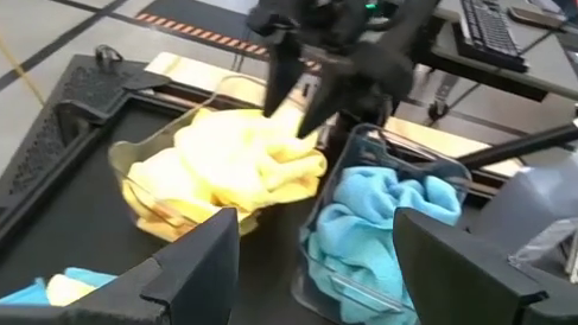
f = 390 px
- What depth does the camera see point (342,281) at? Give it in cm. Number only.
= 40.0
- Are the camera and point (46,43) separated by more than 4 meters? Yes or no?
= no
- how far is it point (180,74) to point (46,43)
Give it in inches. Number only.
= 80.5
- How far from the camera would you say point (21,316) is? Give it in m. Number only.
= 0.036
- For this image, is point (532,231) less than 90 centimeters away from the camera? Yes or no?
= yes
